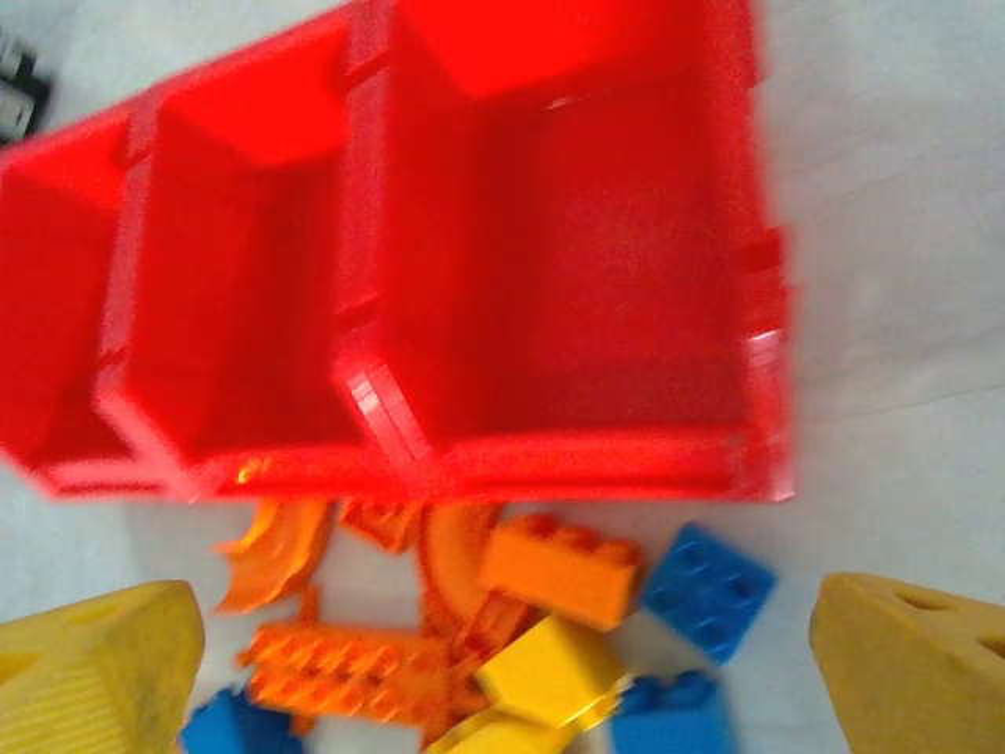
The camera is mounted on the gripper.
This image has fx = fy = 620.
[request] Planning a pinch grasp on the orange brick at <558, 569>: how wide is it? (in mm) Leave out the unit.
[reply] 28
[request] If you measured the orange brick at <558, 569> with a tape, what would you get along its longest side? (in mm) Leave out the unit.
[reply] 52
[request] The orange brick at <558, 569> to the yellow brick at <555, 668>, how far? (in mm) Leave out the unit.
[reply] 31
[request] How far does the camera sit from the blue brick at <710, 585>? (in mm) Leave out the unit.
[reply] 190
